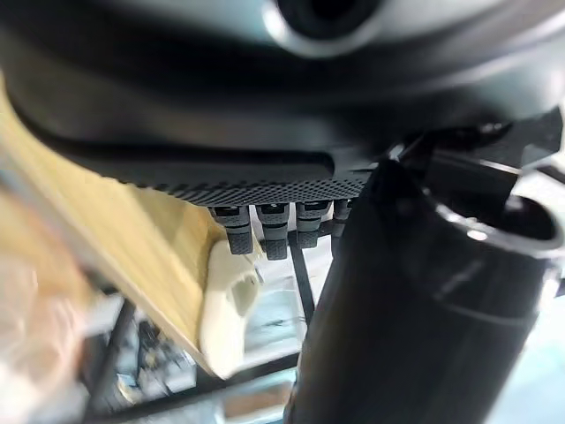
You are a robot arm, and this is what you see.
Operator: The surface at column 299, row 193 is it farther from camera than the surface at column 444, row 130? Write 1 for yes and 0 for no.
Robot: 1
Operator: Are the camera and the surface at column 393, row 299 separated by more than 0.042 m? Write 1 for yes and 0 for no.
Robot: 1
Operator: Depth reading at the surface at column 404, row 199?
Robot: Roughly 0.063 m.
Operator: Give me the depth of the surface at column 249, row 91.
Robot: Roughly 0.053 m.
